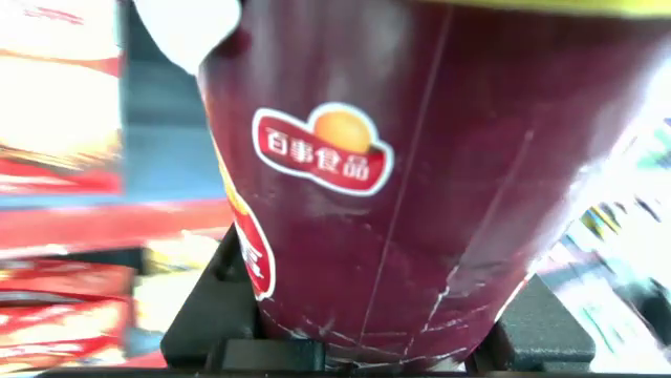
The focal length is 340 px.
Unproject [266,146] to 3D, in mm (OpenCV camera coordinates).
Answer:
(-9, -6, 47)

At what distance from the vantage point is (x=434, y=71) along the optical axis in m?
0.036

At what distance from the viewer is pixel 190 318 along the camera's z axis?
0.248 feet

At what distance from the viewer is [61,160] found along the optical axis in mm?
293

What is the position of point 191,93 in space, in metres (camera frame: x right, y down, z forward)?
(-0.187, -0.129, 0.463)

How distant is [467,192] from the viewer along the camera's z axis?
45 mm

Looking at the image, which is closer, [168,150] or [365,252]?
[365,252]

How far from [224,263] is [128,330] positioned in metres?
0.582

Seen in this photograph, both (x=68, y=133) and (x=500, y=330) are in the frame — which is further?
(x=68, y=133)

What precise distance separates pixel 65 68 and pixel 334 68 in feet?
0.988

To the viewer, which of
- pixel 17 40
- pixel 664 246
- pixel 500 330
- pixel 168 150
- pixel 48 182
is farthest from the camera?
pixel 664 246

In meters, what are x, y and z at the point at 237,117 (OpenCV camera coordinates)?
(-0.013, -0.010, 0.046)

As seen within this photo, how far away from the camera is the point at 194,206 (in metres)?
0.358

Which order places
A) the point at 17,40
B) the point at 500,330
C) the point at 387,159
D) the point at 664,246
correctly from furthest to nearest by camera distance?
1. the point at 664,246
2. the point at 17,40
3. the point at 500,330
4. the point at 387,159

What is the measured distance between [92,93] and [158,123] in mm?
141

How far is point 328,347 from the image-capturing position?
0.071 meters

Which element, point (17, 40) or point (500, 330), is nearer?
point (500, 330)

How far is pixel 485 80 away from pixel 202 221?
1.213 ft

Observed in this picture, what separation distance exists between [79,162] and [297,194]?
33.3 cm

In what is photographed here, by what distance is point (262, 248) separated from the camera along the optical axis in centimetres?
6.1

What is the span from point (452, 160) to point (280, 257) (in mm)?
33

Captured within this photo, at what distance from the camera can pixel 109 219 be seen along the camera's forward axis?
0.325 metres

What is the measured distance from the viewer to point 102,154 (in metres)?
0.308
